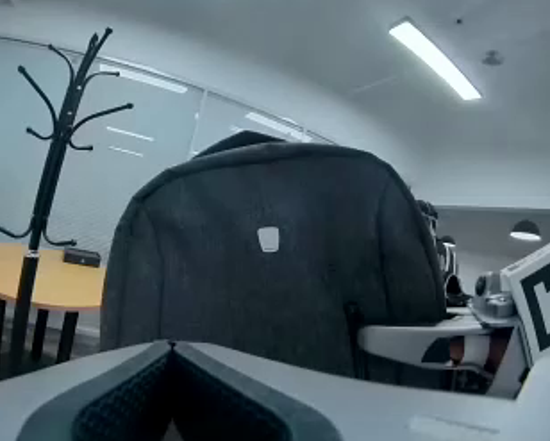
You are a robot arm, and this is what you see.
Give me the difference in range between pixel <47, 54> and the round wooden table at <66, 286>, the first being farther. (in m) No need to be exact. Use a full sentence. Compared with the round wooden table at <66, 286>, pixel <47, 54> is farther from the lens by 0.4 m.
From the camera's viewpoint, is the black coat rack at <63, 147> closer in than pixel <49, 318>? yep
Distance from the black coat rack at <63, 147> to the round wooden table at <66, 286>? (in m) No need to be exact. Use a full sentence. Taking depth into account, the round wooden table at <66, 286> and the black coat rack at <63, 147> are 0.7 m apart.
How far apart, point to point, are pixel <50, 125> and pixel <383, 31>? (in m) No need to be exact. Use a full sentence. The distance of pixel <50, 125> from pixel <383, 31> is about 3.1 m.
